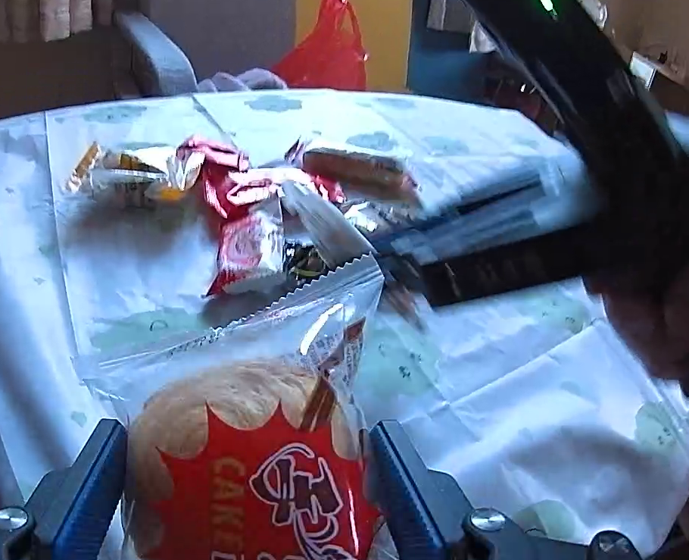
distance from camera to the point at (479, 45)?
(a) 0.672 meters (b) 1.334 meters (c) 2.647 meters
b
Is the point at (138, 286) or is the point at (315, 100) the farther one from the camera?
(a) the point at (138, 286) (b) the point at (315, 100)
b
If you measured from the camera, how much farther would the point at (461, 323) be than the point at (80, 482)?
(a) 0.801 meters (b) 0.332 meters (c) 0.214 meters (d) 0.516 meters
c
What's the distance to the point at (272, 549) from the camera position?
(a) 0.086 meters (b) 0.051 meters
a
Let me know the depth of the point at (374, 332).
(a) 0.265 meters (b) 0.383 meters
a
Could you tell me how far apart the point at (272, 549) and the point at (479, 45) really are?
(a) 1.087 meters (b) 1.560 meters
b
